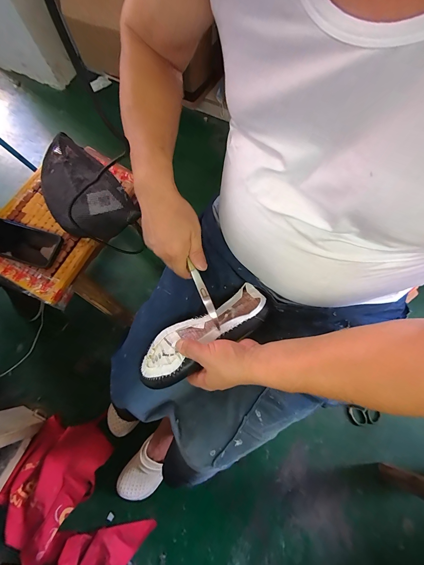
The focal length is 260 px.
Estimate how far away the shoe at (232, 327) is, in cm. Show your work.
Opposite edges: (140, 374), (266, 301)
Actual size across the view ≈ 22.3 cm
Size in pixels = √((266 - 140)² + (374 - 301)²) = 146 px
Distance = focal length · actual size / size in pixels = 260 · 22.3 / 146 = 39.7 cm
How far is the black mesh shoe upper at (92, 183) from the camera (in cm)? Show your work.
Opposite edges: (54, 137), (110, 239)
Actual size across the view ≈ 26.2 cm
Size in pixels = √((110 - 54)² + (239 - 137)²) = 116 px
Distance = focal length · actual size / size in pixels = 260 · 26.2 / 116 = 58.7 cm
